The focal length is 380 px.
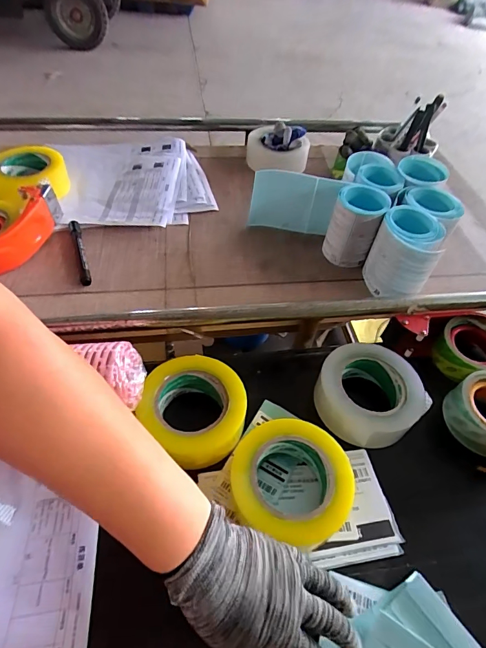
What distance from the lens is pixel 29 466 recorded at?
25.4 cm

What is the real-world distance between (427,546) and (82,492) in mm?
350

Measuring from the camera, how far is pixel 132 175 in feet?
2.396

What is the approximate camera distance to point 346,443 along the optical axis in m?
0.466

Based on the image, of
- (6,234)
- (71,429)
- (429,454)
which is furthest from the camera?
(6,234)

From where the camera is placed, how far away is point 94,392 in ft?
0.891

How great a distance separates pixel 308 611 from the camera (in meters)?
0.300

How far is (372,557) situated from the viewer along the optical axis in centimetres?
38.5

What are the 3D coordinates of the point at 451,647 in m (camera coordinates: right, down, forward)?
(0.182, 0.283, 0.333)

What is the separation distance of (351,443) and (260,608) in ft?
0.739

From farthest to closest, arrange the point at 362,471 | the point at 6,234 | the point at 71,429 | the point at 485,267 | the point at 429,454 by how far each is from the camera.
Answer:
the point at 485,267 > the point at 6,234 > the point at 429,454 > the point at 362,471 > the point at 71,429

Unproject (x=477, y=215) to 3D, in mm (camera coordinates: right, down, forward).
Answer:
(458, -213, 745)

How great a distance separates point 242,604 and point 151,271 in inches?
17.07

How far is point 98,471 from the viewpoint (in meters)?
0.259

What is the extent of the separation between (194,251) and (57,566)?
0.438 m

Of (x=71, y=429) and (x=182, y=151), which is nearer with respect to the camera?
(x=71, y=429)

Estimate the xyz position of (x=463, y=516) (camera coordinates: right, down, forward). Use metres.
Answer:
(0.243, 0.213, 0.422)

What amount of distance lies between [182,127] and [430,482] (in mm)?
802

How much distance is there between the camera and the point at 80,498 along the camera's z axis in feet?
0.868

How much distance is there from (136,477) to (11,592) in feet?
0.691

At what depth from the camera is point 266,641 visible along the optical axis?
10.90 inches

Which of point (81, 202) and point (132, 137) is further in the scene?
point (132, 137)
